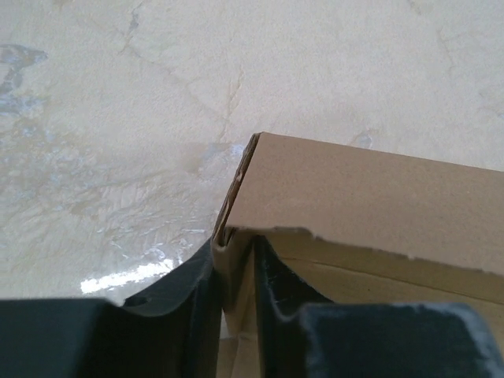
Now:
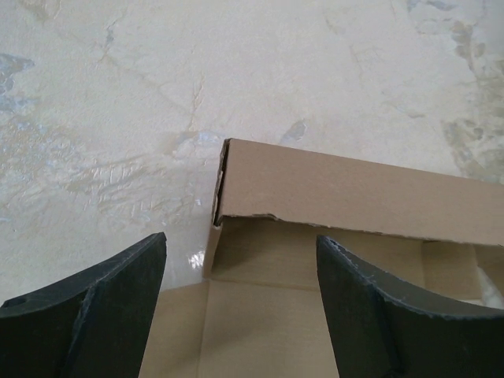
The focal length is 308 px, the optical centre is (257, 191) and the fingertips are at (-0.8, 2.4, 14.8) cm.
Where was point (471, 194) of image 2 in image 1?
out of view
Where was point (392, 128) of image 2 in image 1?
[492, 145]
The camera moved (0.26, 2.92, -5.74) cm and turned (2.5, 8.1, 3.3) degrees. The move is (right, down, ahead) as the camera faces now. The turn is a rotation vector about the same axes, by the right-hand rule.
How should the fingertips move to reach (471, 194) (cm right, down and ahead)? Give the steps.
Same point in image 1: out of view, so can't triangulate
Estimated depth ≈ 17.1 cm
Right of the camera ≈ 12.1 cm
Down from the camera ≈ 0.1 cm
Offset = (right, down, depth) - fingertips = (12.1, 0.1, 17.1) - (-0.8, 2.4, 14.8) = (12.9, -2.3, 2.3) cm
Between the fingers? no
